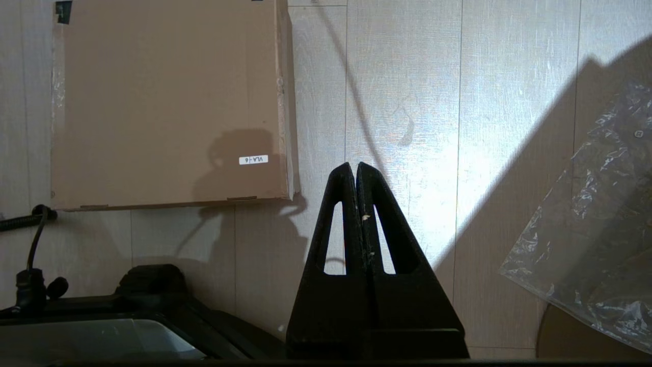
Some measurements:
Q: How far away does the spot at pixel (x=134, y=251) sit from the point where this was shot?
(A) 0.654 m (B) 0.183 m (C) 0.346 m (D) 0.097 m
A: A
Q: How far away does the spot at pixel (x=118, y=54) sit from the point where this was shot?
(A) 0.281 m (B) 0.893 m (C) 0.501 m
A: C
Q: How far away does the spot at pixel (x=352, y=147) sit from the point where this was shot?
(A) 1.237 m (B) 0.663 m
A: B
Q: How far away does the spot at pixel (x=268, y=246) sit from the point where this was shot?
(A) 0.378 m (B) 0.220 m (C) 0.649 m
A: C
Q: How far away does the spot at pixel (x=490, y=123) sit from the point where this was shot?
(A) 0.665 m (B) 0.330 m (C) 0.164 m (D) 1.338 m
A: A
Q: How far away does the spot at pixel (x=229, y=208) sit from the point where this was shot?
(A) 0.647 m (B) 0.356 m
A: A
